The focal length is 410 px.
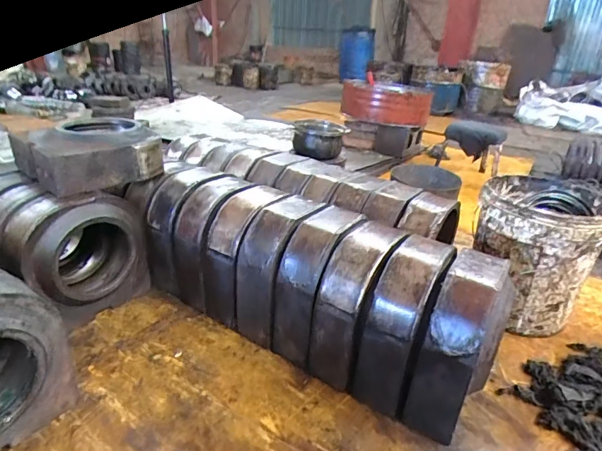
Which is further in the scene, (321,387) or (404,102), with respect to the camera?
(404,102)

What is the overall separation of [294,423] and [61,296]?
1.865 ft

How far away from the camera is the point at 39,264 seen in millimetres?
846

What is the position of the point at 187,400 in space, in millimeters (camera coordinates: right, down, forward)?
(-224, 344, 799)

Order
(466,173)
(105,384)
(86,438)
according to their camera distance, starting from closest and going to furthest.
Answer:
(86,438), (105,384), (466,173)

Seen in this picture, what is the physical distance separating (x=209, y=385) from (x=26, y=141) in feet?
2.289

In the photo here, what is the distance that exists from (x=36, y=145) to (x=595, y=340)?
145.9cm

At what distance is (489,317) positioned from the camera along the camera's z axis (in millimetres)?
674

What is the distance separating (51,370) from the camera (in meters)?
0.708

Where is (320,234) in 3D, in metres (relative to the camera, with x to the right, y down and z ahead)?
(0.041, 0.018, 0.841)

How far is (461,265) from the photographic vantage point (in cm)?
74.5

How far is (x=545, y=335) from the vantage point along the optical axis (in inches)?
41.50

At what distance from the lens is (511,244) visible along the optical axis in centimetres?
98.4

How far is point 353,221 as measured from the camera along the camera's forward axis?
889 mm

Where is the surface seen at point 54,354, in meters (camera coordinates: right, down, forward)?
(-0.419, 0.219, 0.694)

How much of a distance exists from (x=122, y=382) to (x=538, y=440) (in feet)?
2.708

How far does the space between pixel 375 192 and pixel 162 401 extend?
704 mm

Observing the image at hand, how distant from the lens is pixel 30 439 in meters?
0.709

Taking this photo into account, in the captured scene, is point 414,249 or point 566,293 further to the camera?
point 566,293

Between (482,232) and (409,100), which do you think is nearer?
(482,232)

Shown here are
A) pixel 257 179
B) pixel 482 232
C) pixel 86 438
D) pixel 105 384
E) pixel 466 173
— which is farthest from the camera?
pixel 466 173

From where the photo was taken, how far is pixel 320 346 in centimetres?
83.4

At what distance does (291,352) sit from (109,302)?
1.670 feet
